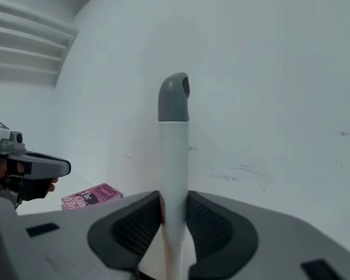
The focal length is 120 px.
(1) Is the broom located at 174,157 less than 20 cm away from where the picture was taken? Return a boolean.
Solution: true
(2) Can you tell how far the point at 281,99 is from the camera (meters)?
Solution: 0.252 m or so.
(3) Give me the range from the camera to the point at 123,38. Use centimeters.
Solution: Maybe 45.2 cm.
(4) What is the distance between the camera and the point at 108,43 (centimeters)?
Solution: Approximately 49.9 cm.
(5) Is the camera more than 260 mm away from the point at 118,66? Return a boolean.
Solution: true
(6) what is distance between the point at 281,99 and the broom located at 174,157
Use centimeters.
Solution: approx 35.3 cm
